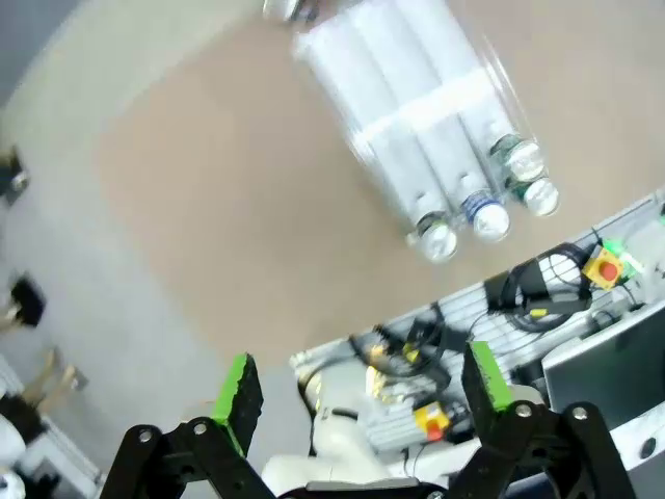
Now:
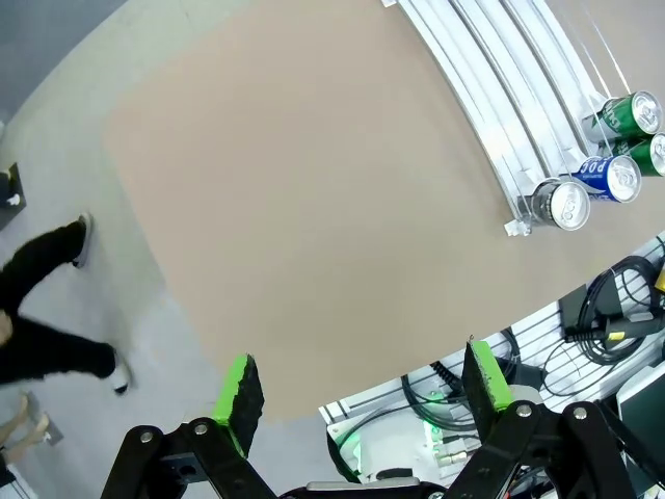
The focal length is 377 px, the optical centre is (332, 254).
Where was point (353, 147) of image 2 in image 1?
[281, 177]
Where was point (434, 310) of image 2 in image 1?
[354, 297]
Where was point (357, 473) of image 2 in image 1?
[318, 408]
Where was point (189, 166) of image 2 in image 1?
[162, 193]
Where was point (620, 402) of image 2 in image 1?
[547, 366]
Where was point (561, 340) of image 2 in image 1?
[485, 310]
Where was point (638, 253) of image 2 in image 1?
[568, 240]
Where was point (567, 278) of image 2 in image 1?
[468, 275]
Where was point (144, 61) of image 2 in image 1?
[126, 38]
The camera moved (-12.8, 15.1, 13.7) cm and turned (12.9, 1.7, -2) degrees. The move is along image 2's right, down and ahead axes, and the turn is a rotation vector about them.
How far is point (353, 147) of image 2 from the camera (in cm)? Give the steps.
Match in image 1: (281, 177)
Lens distortion: small
Corrected for the turn = (281, 177) rotated by (-12.9, -1.7, 2) degrees = (272, 261)
Parallax in y = 261 - 147 = 114 px
Pixels from centre = 261 - 254 = 7 px
Depth = (focal length * move down - pixels from centre * move ahead) / parallax = (377 * 15.1 - 7 * 13.7) / 114 = (5692.7 - 95.9) / 114 = 5596.8 / 114 = 49.1 cm
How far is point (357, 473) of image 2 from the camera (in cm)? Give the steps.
Match in image 1: (318, 408)
Lens distortion: too large to triangulate
Estimated depth ≈ 65.1 cm
